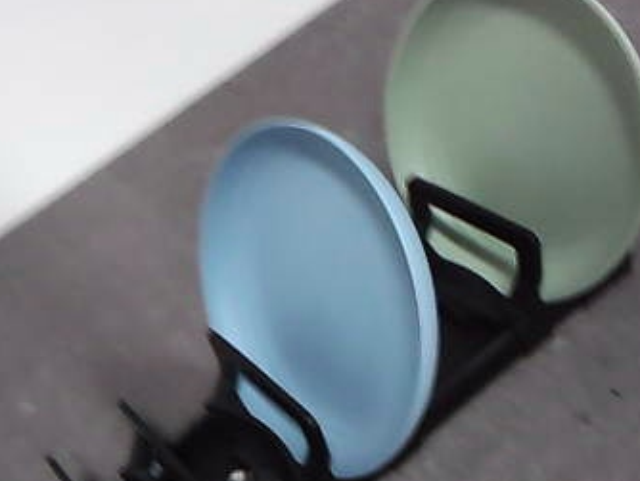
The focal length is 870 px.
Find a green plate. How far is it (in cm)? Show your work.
Position in the image: (518, 94)
Opposite edges: (470, 196), (609, 15)
Size in pixels = √((609 - 470)² + (196 - 15)²) = 228 px
Real size ≈ 13.9 cm
Depth = focal length × real size / size in pixels = 870 × 13.9 / 228 = 53.0 cm
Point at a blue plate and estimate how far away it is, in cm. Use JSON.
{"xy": [313, 259], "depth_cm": 49.6}
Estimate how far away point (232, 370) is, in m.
0.536
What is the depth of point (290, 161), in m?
0.481
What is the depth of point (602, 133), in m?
0.476
